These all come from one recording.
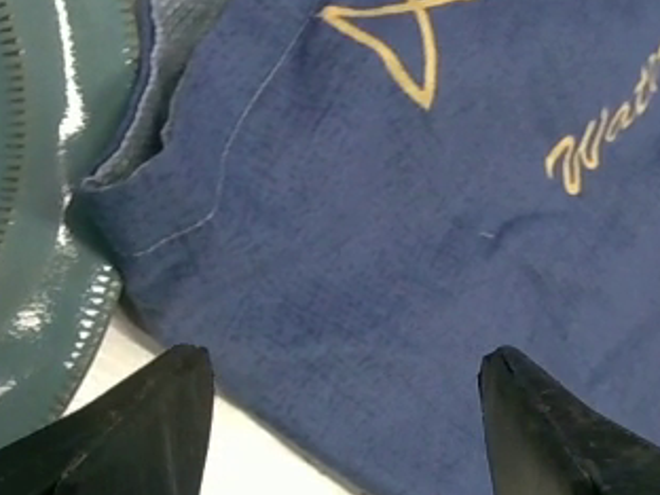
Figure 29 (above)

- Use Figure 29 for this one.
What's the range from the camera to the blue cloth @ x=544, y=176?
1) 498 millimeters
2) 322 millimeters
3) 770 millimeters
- 2)
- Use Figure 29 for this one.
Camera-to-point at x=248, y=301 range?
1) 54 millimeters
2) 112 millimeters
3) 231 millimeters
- 3)
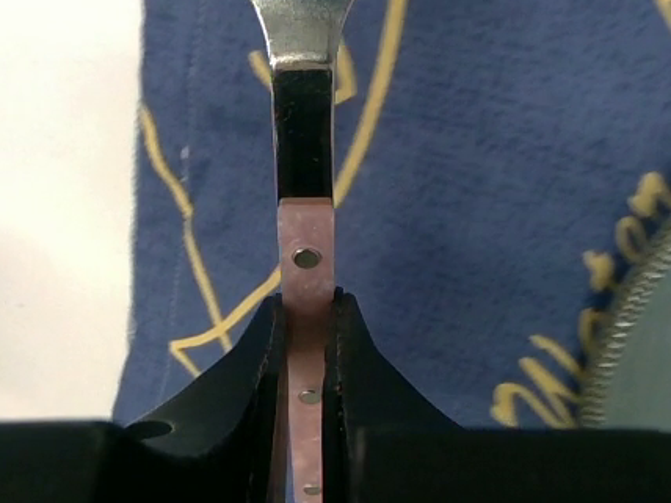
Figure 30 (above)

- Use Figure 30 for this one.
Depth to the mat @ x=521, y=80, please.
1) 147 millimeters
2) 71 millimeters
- 1)
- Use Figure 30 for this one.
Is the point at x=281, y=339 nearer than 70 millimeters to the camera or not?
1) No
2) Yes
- 1)
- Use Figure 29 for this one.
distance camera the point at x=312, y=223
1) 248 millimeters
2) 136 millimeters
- 1)
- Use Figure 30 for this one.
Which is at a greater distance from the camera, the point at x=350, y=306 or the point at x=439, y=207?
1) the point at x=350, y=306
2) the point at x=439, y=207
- 2)
